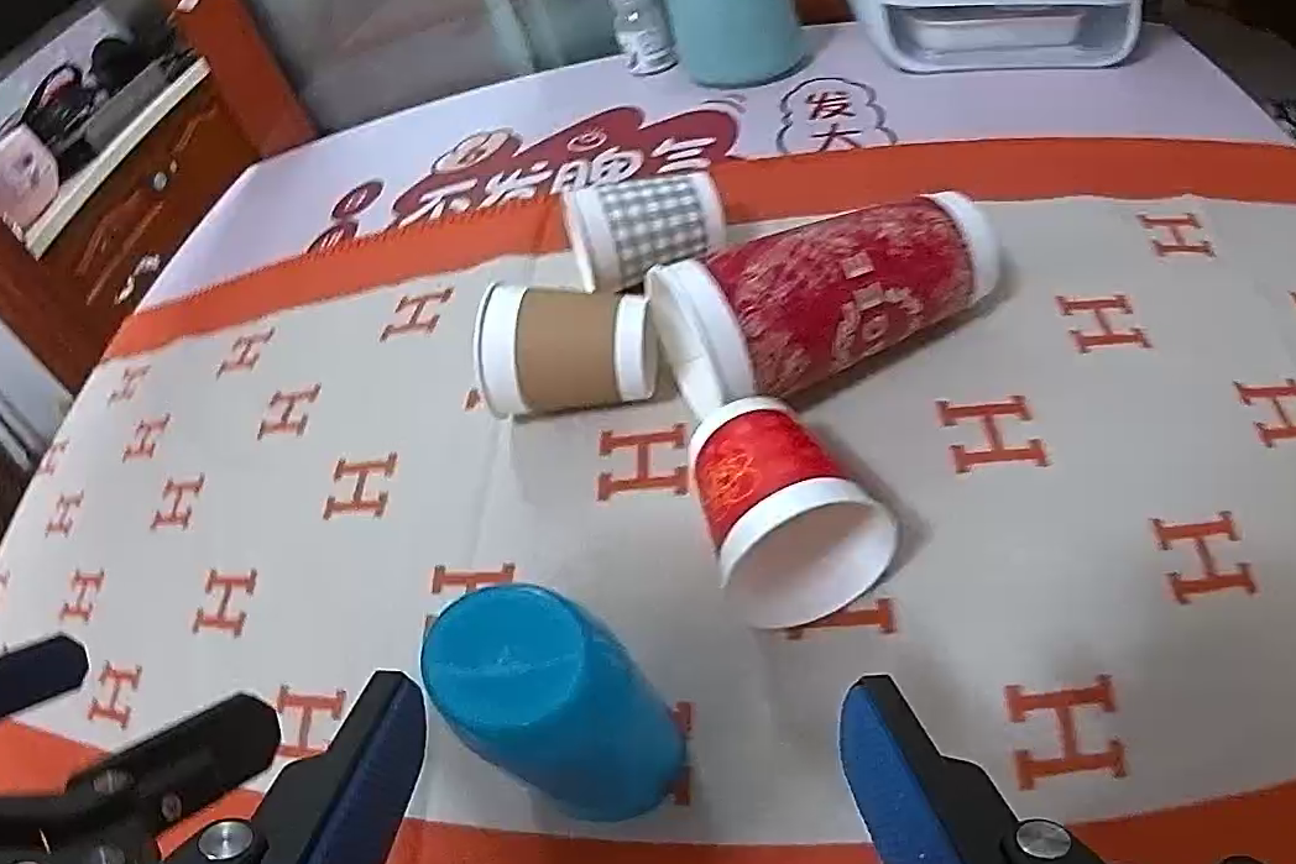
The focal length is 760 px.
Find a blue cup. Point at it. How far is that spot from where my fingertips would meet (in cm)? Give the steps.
Where the fingertips would meet: at (637, 710), depth ≈ 12.9 cm
Blue cup: at (550, 705), depth ≈ 22.5 cm
Forward = object depth − fingertip depth = 22.5 − 12.9 = 9.6 cm
Right of the fingertips ≈ -2.5 cm
Down from the fingertips ≈ 2.6 cm
Total distance = √(forward² + right² + down²) = √(9.6² + (-2.5)² + 2.6²) = 10.3 cm
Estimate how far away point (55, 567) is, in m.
0.518
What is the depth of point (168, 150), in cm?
157.0
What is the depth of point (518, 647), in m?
0.239
